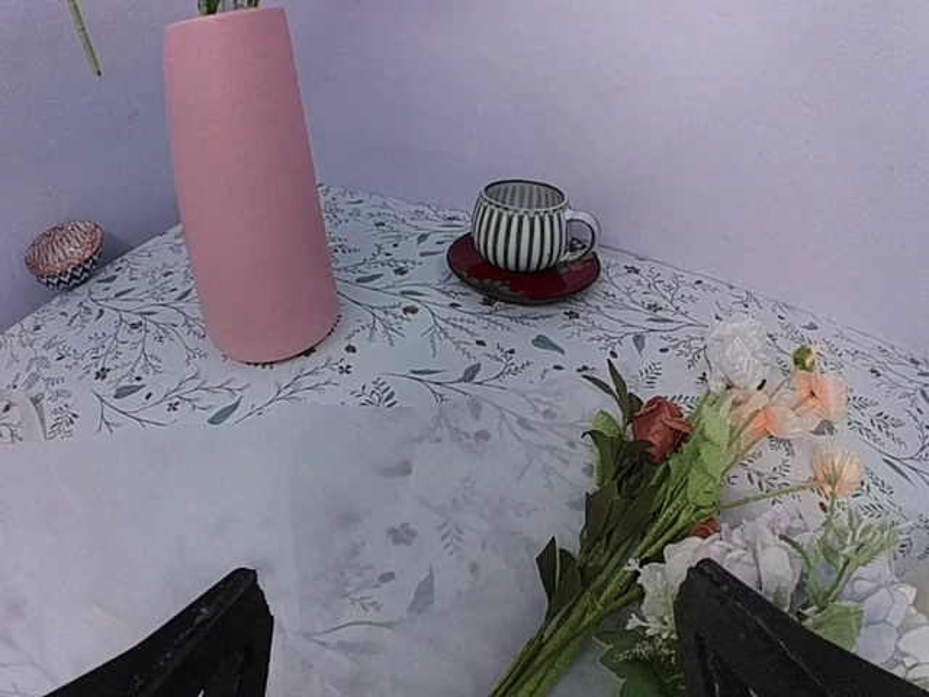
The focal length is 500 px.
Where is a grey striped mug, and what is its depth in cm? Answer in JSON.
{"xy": [520, 218], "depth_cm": 44.6}
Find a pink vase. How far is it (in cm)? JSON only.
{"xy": [237, 122], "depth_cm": 27.4}
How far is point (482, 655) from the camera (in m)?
0.217
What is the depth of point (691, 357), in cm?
40.8
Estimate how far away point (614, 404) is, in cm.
36.4
